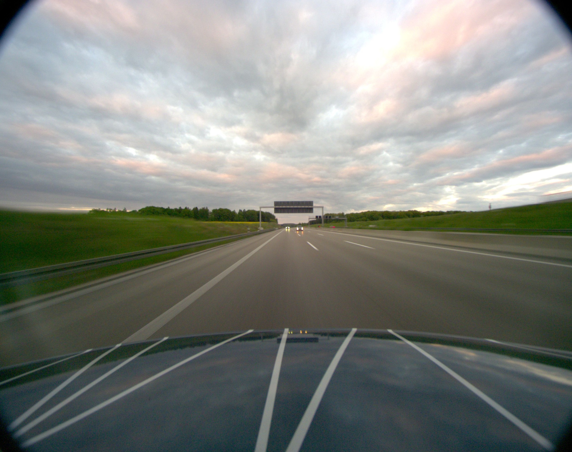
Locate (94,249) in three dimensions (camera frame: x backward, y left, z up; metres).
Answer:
(-8.73, 8.37, -0.93)

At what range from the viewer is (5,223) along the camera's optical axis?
7734 mm

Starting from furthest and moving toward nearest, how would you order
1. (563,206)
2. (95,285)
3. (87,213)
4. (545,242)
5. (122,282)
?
(563,206) → (87,213) → (545,242) → (122,282) → (95,285)

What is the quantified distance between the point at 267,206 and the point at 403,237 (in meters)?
51.8

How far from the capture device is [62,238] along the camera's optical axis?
823cm

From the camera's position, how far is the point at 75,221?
10.1 metres

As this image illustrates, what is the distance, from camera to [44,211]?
10543 millimetres

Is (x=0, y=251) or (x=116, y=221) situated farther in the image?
(x=116, y=221)

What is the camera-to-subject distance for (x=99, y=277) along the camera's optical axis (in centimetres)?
760

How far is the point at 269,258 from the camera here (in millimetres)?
10406

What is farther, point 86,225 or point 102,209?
point 102,209

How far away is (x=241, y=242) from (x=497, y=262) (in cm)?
1836

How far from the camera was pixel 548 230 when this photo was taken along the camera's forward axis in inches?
858

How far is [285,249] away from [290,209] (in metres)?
53.1

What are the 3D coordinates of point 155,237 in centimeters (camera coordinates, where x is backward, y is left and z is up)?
(-1343, 883, -62)

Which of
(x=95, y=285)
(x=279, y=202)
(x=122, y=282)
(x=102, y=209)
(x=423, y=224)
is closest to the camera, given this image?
(x=95, y=285)

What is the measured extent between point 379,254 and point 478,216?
40942mm

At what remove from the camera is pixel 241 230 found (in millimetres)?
37713

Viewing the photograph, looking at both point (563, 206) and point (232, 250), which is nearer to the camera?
point (232, 250)

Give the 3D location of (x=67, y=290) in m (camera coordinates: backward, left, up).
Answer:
(-5.77, 6.30, -1.78)

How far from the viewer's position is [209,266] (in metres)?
8.78

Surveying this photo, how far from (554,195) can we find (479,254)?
35116 millimetres

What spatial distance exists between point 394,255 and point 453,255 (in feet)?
9.00
